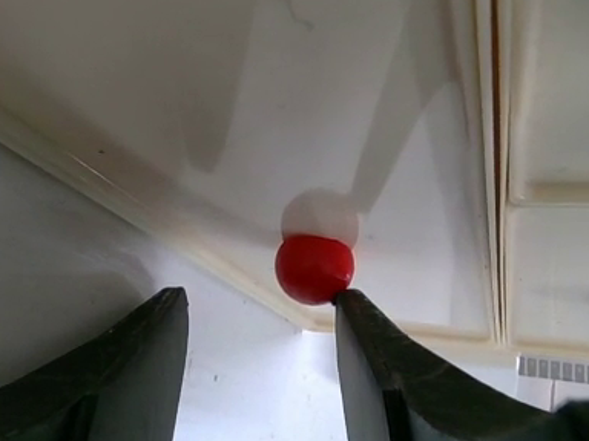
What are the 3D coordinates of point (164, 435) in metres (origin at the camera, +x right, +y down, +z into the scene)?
(-0.026, 0.043, 0.118)

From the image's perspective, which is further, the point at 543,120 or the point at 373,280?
the point at 373,280

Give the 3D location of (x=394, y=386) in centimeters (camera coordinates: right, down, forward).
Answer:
(1.4, 2.3, 8.3)

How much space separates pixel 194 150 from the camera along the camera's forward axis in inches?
3.96

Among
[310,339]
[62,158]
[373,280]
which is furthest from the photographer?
[310,339]

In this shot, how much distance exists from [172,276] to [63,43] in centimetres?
9.1

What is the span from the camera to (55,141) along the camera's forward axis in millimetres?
107

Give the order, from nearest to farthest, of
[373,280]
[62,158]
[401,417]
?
[401,417] < [62,158] < [373,280]

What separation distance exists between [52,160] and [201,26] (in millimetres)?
55

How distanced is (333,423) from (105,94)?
0.256 meters

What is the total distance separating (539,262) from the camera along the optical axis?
128 mm

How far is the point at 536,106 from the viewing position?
71 mm

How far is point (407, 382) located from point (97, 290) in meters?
0.073

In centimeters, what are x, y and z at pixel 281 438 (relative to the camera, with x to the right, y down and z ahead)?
(-0.5, 8.8, 23.8)

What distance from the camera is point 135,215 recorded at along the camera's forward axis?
135mm

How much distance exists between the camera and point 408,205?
10.9 cm

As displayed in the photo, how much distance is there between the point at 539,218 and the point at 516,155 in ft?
0.081

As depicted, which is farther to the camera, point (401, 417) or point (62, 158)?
point (62, 158)

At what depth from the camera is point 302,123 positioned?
0.085m

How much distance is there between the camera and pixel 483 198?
99 mm

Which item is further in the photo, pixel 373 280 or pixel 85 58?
pixel 373 280

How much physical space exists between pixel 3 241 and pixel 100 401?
41 millimetres

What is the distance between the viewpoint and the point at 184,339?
0.473 ft
